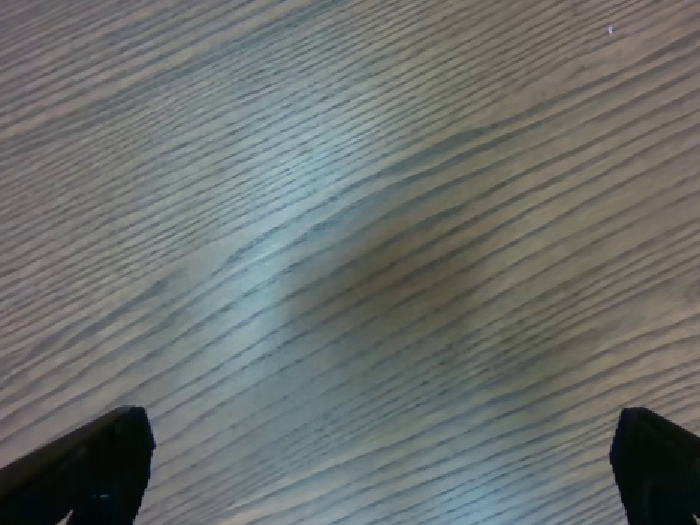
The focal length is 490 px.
Operator: Depth to the spot at (20, 77), please.
1: 23.5 cm
2: 34.6 cm
3: 16.0 cm
Robot: 1
Operator: I'd like the distance from the camera to the spot at (591, 166).
1: 39.6 cm
2: 23.4 cm
Robot: 2
Operator: Measure how far the spot at (591, 166) and the spot at (486, 42) are from each other.
1: 22.8 cm
2: 13.5 cm
3: 8.0 cm
Robot: 3
